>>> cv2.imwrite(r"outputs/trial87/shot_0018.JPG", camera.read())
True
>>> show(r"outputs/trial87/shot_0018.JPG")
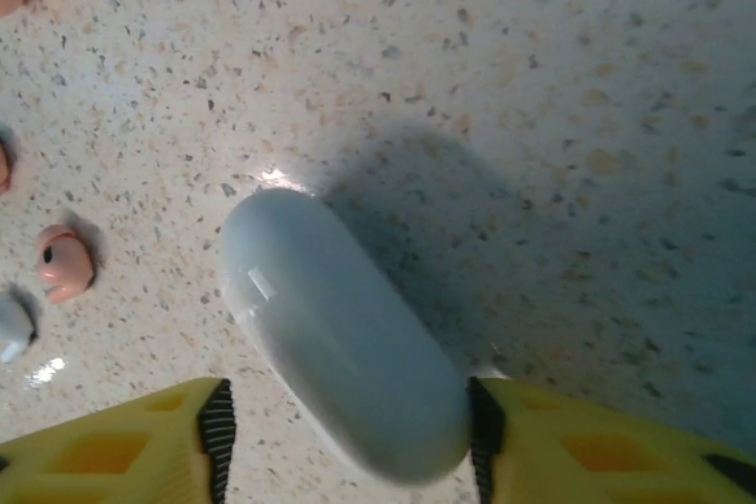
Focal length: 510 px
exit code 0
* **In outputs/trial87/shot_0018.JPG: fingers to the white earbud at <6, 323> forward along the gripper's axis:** 8 cm
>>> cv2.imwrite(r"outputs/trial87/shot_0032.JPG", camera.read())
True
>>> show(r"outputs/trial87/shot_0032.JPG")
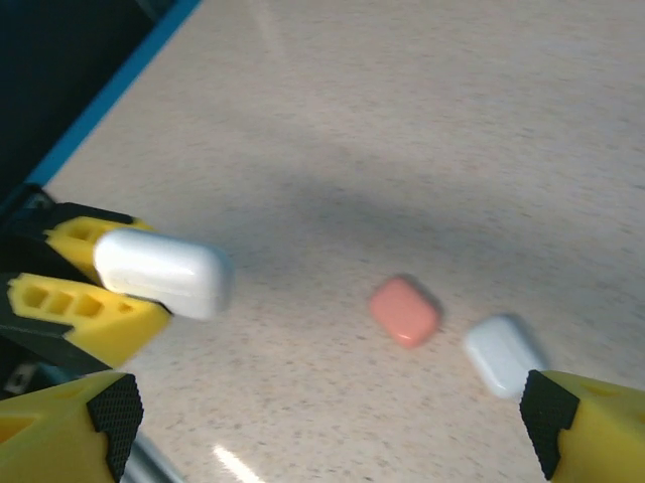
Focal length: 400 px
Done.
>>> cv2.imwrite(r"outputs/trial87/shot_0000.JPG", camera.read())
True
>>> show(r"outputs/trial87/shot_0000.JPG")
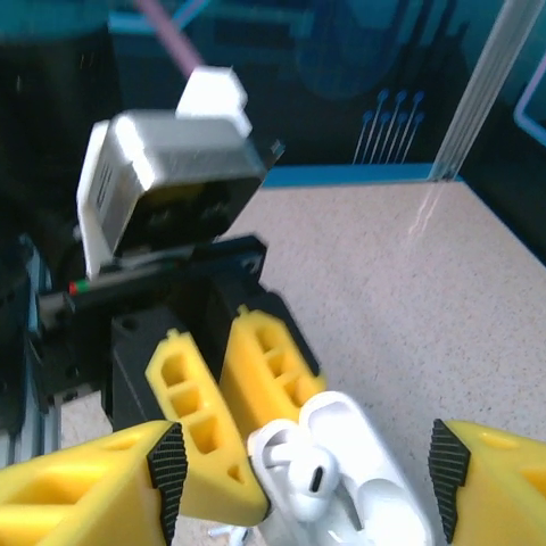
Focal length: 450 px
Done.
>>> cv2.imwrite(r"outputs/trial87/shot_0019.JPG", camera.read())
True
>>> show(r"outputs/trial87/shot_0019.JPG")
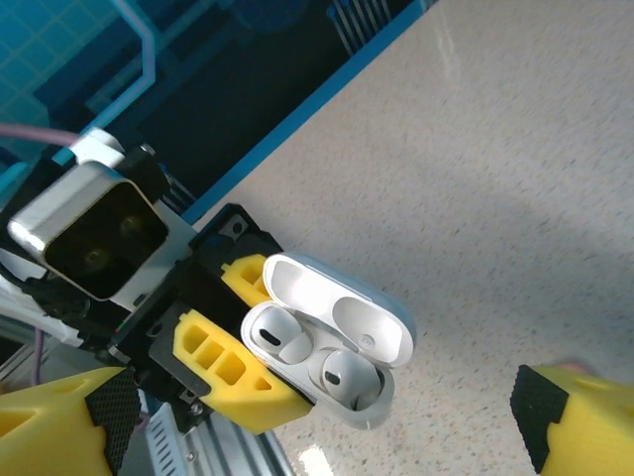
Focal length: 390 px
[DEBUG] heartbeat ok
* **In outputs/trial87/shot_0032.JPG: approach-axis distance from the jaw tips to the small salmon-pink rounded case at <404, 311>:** 20 cm
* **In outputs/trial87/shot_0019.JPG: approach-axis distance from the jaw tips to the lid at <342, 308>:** 4 cm
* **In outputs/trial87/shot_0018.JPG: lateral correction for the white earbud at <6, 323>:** Left
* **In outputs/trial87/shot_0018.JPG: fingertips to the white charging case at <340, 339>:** 2 cm
